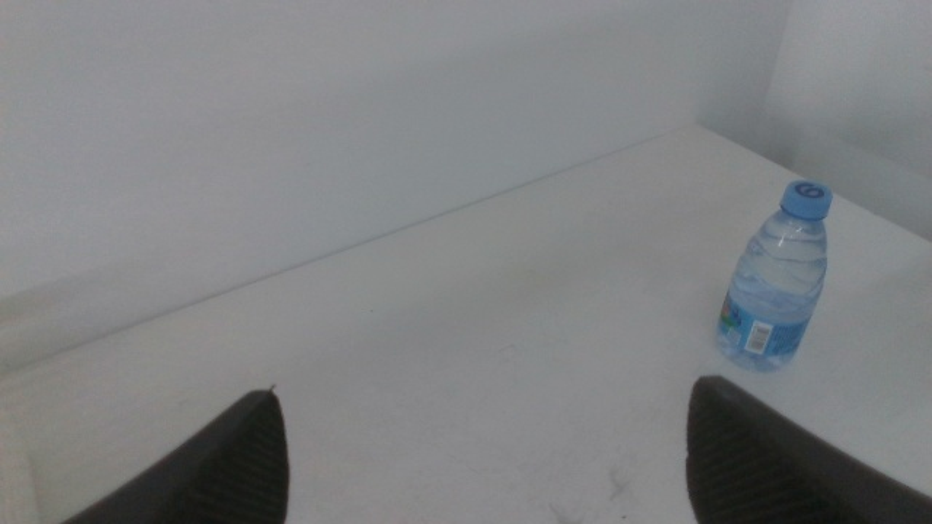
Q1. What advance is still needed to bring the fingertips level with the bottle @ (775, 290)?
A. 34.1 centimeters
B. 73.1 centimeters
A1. A

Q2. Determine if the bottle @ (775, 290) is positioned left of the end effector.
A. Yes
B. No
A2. B

